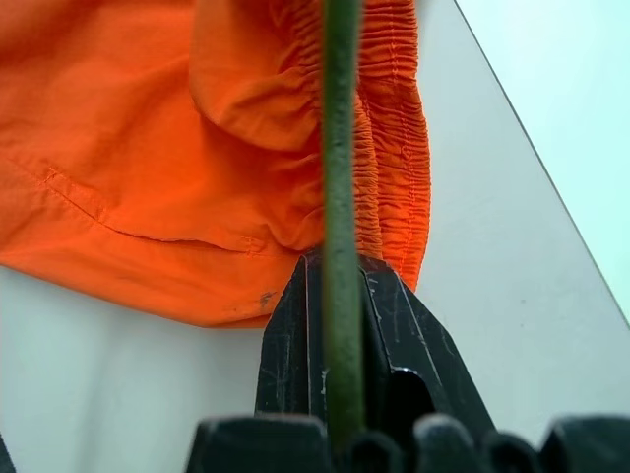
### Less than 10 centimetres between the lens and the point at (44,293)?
No.

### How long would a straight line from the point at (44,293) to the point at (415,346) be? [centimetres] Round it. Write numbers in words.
Nineteen centimetres.

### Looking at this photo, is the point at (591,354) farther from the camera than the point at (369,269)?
Yes.

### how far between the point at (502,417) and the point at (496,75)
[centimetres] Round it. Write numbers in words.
Twenty-four centimetres.

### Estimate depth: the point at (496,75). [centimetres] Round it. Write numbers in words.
Twenty-nine centimetres.

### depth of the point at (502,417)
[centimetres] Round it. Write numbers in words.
Twenty-four centimetres.

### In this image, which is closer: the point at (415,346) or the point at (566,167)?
The point at (415,346).

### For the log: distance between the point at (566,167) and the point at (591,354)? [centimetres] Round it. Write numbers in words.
Fourteen centimetres.

